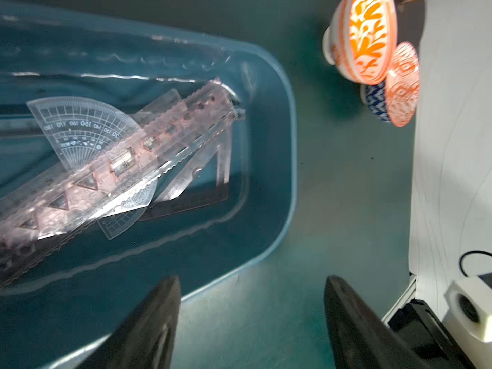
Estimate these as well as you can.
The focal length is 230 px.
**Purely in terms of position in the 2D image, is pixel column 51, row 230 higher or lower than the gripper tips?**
higher

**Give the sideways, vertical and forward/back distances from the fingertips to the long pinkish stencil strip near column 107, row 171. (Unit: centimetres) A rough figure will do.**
left 11, up 1, forward 8

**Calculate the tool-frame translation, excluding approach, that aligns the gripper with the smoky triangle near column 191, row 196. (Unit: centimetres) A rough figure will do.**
left 6, down 4

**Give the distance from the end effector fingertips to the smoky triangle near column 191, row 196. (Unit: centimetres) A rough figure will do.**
13

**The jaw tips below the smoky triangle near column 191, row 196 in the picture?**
yes

